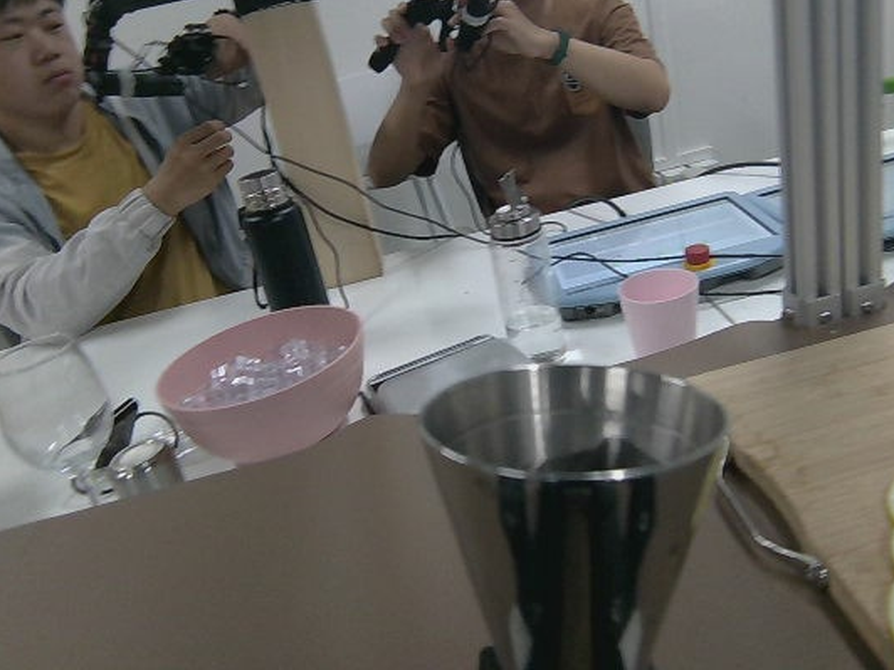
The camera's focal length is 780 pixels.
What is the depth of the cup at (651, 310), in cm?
69.7
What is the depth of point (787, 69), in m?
0.499
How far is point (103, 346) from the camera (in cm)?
110.1
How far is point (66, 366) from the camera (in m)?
0.586
